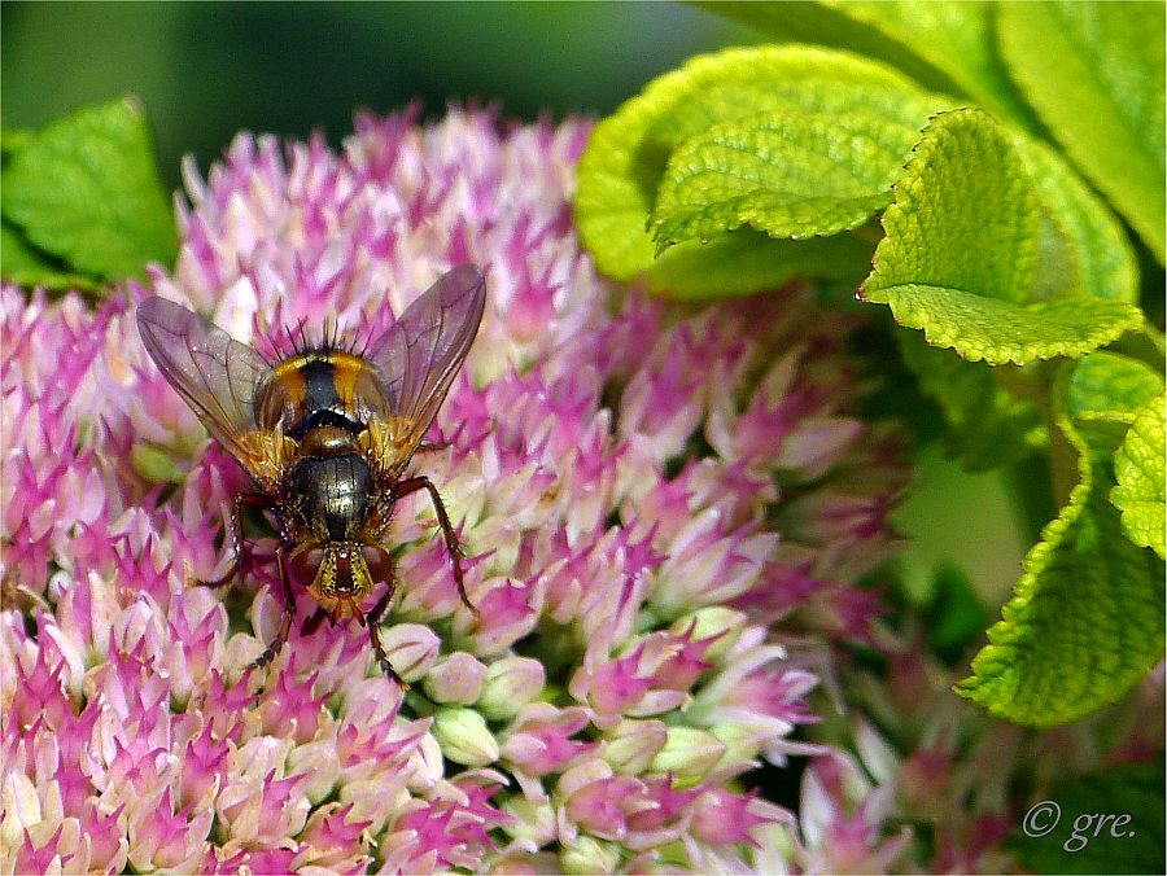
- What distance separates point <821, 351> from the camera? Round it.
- 12 centimetres
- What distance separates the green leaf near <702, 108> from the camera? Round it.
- 11 centimetres
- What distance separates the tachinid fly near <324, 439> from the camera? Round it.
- 11 centimetres
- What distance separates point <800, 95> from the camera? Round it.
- 11 centimetres
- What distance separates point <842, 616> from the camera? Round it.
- 11 centimetres
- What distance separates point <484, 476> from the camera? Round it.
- 11 centimetres
